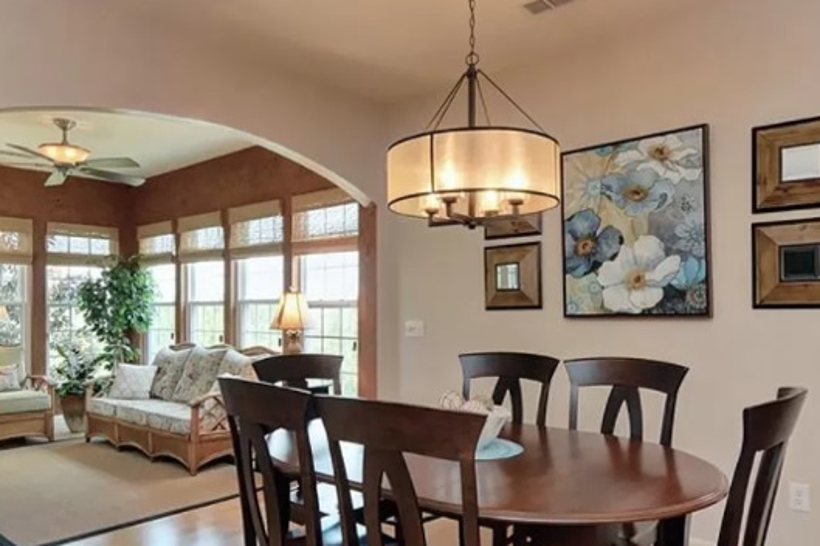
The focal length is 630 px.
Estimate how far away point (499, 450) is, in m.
2.25
